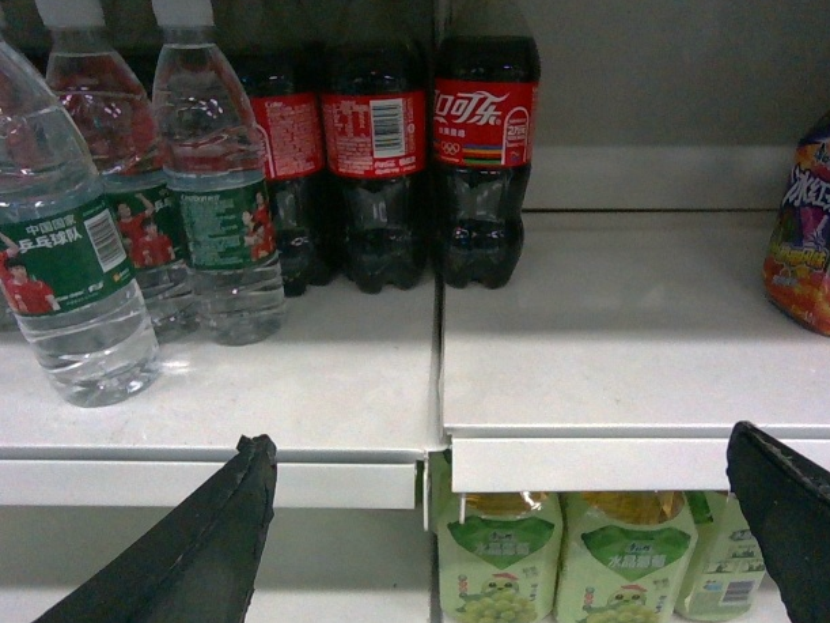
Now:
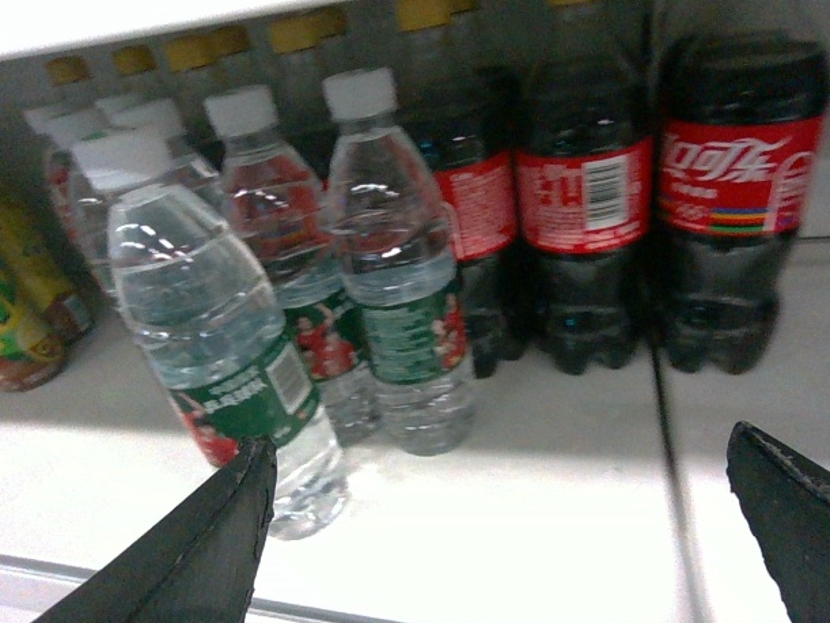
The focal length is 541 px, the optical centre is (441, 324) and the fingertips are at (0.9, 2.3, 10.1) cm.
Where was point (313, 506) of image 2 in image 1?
[123, 376]
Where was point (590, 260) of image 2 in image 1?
[378, 184]
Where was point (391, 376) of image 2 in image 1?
[204, 261]
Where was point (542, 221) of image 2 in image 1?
[340, 150]
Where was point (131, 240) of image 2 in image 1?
out of view
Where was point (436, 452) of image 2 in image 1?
[246, 342]
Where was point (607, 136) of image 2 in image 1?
[389, 85]
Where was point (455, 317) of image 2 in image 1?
[263, 215]
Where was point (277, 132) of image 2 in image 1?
[106, 38]
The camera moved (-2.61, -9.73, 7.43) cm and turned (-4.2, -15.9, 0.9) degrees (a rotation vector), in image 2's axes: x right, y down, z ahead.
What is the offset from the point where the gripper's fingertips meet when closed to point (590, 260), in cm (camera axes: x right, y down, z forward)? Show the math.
In image 1: (378, 184)
Lens distortion: small
Without the rotation = (378, 184) rotated by (4.2, 15.9, -0.9) degrees = (527, 139)
Disparity in y = 139 - 260 = -121 px
Pixels from centre = 139 - 324 = -185 px
Depth = (focal length × move down - pixels from centre × move ahead) / disparity = (541 × (-9.73) - (-185) × 7.43) / (-121) = (-5263.93 - (-1374.55)) / (-121) = -3889.38 / (-121) = 32.1 cm
Right of the camera = (x - centre x) × depth / focal length = (590 - 441) × 32.1 / 541 = 8.8 cm
Down from the camera = (y - centre y) × depth / focal length = (260 - 324) × 32.1 / 541 = -3.8 cm
From the fingertips = (right, down, depth) - fingertips = (8.8, -3.8, 32.1) - (0.9, 2.3, 10.1) = (7.9, -6.1, 22.0) cm
Would the fingertips close on that exact spot? no
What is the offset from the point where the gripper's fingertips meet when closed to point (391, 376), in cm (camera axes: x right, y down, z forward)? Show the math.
In image 1: (204, 261)
Lens distortion: small
Without the rotation = (204, 261) rotated by (4.2, 15.9, -0.9) degrees = (365, 229)
Disparity in y = 229 - 376 = -147 px
Pixels from centre = 229 - 324 = -95 px
Depth = (focal length × move down - pixels from centre × move ahead) / disparity = (541 × (-9.73) - (-95) × 7.43) / (-147) = (-5263.93 - (-705.85)) / (-147) = -4558.08 / (-147) = 31.0 cm
Right of the camera = (x - centre x) × depth / focal length = (391 - 441) × 31.0 / 541 = -2.9 cm
Down from the camera = (y - centre y) × depth / focal length = (376 - 324) × 31.0 / 541 = 3.0 cm
From the fingertips = (right, down, depth) - fingertips = (-2.9, 3.0, 31.0) - (0.9, 2.3, 10.1) = (-3.8, 0.7, 20.9) cm
Would the fingertips close on that exact spot? no
